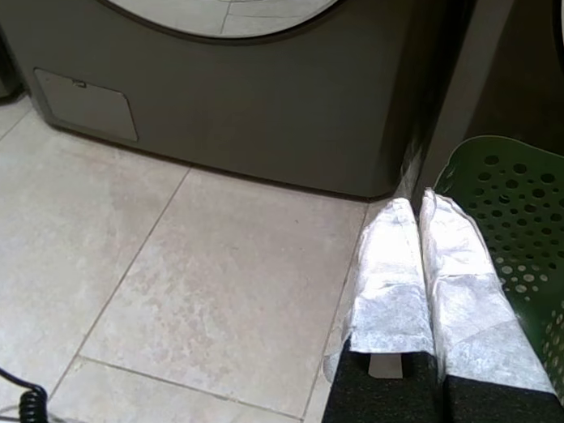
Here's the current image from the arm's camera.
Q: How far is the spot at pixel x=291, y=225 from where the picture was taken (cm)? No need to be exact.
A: 94 cm
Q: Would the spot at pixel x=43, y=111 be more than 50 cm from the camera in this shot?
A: yes
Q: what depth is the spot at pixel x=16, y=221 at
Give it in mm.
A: 948 mm
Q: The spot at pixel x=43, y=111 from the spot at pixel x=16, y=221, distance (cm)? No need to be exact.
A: 22 cm
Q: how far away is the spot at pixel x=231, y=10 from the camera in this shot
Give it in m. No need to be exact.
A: 0.72 m
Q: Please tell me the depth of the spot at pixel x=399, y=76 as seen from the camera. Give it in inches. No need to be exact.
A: 29 in
